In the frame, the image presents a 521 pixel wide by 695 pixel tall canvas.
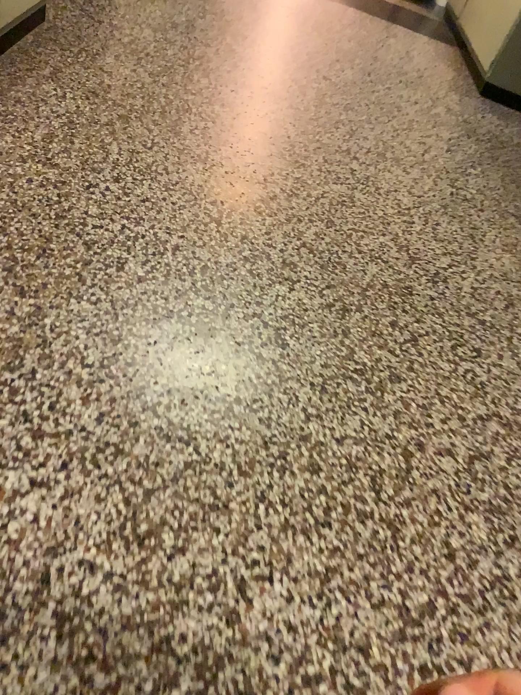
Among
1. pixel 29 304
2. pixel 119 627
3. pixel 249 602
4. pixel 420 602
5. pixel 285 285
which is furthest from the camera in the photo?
pixel 285 285

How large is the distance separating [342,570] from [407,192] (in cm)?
200

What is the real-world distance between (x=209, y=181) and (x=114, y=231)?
0.56m

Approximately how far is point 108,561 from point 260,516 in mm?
363

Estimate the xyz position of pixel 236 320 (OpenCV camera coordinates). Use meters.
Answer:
(-0.07, -0.06, 1.82)

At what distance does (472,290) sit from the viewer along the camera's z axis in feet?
7.68

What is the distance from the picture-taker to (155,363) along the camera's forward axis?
160cm

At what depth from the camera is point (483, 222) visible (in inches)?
110

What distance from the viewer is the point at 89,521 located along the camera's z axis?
4.05 feet

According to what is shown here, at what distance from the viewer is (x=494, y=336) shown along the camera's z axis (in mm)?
2152

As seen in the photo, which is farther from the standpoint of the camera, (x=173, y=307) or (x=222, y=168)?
(x=222, y=168)

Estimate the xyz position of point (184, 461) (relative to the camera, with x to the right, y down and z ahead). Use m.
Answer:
(-0.18, 0.30, 1.41)

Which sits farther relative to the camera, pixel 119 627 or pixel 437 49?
pixel 437 49

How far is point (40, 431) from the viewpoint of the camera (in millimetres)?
1349

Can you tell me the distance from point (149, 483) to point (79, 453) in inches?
7.0

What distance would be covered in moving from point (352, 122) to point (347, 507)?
2.45m

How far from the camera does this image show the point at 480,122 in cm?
389

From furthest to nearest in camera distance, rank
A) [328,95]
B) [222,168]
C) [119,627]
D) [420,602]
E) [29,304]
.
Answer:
[328,95], [222,168], [29,304], [420,602], [119,627]

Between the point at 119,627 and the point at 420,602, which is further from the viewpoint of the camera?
the point at 420,602

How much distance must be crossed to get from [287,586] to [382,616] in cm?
22

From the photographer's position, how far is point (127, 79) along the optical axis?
2752 mm

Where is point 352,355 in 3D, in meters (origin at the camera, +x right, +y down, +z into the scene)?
(0.30, 0.05, 1.86)

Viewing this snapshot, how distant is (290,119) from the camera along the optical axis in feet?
9.88
